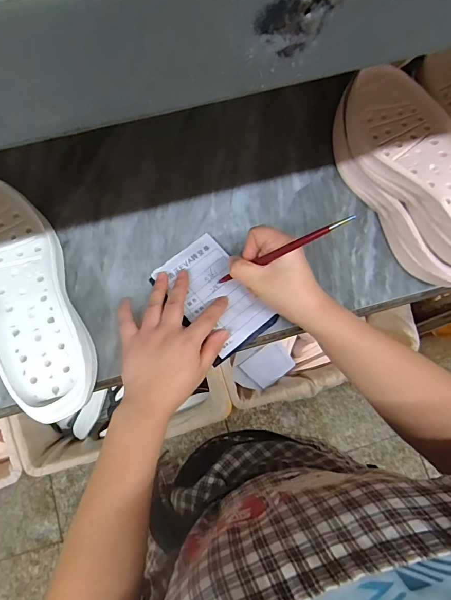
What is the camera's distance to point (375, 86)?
468mm

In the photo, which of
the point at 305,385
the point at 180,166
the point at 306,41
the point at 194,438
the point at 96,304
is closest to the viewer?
the point at 306,41

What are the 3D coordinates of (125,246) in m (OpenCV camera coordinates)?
(-0.119, -0.062, 0.450)

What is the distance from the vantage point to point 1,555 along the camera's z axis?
110.5 cm

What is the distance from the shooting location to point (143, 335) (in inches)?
15.38

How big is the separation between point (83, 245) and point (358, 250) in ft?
1.063

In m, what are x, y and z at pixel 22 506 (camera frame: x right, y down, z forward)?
(-0.671, 0.683, 1.163)

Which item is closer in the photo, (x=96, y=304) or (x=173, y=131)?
(x=96, y=304)

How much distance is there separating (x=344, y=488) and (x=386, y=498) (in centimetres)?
2.8

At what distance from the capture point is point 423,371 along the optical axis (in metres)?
0.370

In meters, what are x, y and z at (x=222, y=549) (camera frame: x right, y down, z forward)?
(-0.002, 0.161, 0.232)

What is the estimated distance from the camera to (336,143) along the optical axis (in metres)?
0.499

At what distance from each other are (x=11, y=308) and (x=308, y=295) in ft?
1.003

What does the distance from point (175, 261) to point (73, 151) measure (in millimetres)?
194

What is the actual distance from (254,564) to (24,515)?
4.225 ft

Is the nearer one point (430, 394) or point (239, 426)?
point (430, 394)

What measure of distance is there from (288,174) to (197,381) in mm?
284

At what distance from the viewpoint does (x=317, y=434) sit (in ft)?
4.353

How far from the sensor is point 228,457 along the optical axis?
0.457 metres

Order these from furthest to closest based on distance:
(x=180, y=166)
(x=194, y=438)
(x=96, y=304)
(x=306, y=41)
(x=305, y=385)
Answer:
(x=194, y=438) > (x=305, y=385) > (x=180, y=166) > (x=96, y=304) > (x=306, y=41)

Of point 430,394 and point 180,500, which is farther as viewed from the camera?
point 180,500

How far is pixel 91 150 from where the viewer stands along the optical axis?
1.584 feet

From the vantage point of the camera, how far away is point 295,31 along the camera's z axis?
0.078 m
